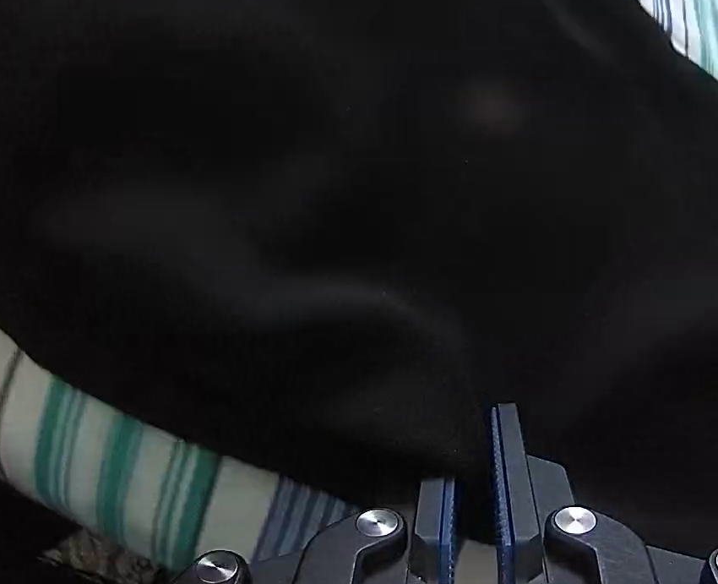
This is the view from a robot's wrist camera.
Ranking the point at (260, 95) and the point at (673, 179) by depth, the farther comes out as the point at (673, 179).
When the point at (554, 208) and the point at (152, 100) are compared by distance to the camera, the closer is the point at (152, 100).
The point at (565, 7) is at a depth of 160 millimetres.
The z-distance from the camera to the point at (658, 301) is 136 millimetres.
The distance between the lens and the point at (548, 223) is 139 millimetres.
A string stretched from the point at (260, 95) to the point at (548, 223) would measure 85 millimetres.
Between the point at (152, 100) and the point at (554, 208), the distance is 112 millimetres.
